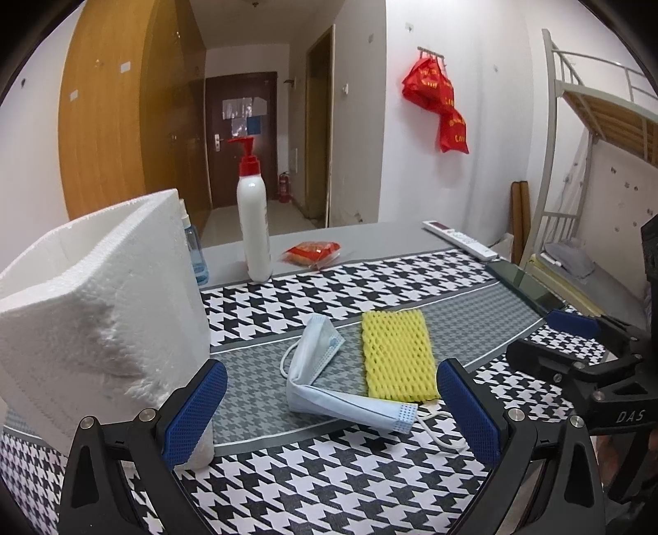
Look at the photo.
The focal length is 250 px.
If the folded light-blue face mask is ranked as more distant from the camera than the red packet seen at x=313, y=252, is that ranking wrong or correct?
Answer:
wrong
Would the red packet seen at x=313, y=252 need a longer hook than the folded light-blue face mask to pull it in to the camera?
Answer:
yes
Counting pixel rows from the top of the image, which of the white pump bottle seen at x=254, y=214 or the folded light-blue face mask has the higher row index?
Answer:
the folded light-blue face mask
